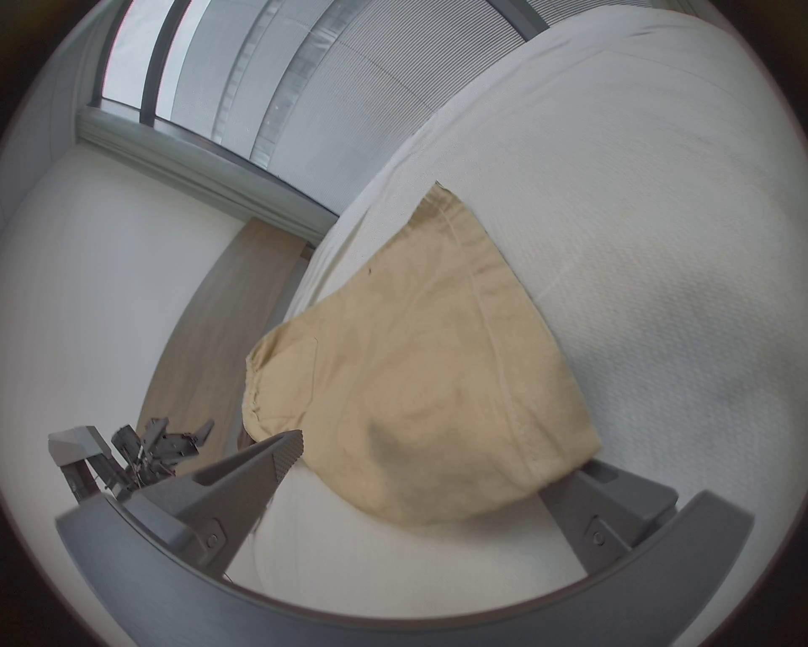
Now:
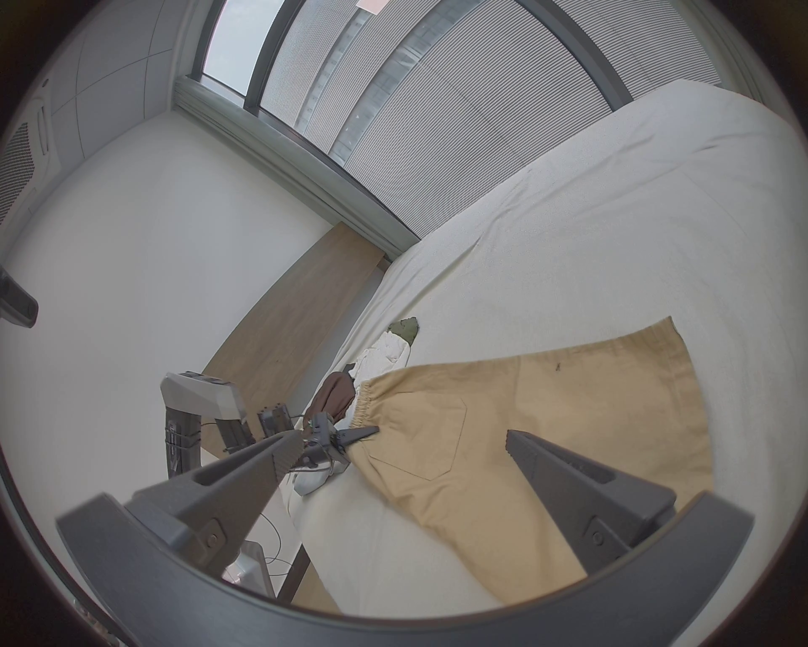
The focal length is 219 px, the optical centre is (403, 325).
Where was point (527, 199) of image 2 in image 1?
[431, 135]
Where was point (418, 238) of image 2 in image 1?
[337, 216]
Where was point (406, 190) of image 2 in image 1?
[315, 167]
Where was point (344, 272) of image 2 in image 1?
[263, 270]
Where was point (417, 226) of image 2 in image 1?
[338, 205]
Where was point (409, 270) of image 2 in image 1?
[325, 251]
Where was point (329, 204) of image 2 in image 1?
[236, 201]
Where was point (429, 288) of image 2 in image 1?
[333, 265]
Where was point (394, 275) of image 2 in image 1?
[315, 262]
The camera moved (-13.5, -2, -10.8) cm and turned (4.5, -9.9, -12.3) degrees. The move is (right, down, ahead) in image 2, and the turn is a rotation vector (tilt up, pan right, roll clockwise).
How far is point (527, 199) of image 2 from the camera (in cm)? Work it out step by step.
Match in image 1: (431, 135)
Lens distortion: too large to triangulate
Depth ≈ 54.8 cm
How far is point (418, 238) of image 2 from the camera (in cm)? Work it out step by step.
Match in image 1: (337, 216)
Lens distortion: too large to triangulate
Depth ≈ 137.5 cm
